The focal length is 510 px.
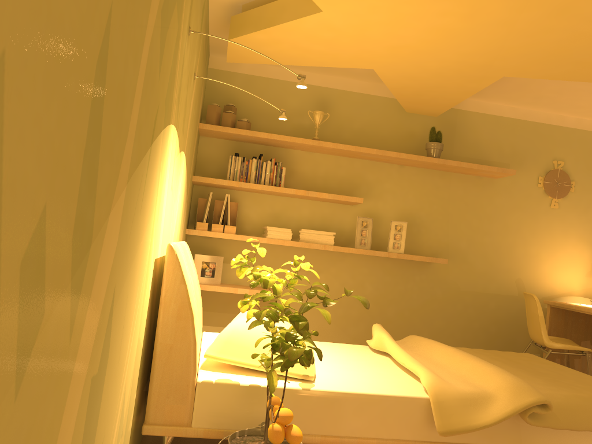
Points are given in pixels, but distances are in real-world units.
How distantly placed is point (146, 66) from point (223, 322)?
314 centimetres

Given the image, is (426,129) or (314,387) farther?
(426,129)

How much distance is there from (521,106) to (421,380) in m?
3.25

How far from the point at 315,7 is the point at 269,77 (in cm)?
160

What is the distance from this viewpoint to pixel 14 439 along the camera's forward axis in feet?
2.04

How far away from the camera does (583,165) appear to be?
4686 millimetres

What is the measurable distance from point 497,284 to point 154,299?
11.1ft

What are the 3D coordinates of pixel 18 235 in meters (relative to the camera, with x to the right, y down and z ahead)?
(-0.30, 0.01, 0.55)

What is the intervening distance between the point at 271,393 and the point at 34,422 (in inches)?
45.4

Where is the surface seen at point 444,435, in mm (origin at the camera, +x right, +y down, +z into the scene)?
(579, 835, 2003)

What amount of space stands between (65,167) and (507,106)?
4577mm

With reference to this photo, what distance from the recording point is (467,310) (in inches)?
176

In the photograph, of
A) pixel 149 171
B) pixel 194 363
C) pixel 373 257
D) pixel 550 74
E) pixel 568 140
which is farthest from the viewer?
pixel 568 140

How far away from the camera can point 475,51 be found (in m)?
2.91

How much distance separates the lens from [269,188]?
12.9 ft

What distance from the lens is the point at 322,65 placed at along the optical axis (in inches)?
134

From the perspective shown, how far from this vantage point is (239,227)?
4.17m

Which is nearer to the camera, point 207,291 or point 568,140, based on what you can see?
point 207,291

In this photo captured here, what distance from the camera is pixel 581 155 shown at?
4688 millimetres

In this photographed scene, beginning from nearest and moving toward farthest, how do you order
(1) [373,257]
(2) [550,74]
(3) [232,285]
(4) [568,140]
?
(2) [550,74] < (3) [232,285] < (1) [373,257] < (4) [568,140]

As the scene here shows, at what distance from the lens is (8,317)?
554 mm

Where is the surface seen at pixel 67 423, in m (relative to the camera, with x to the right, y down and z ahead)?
(-0.39, 0.35, 0.88)
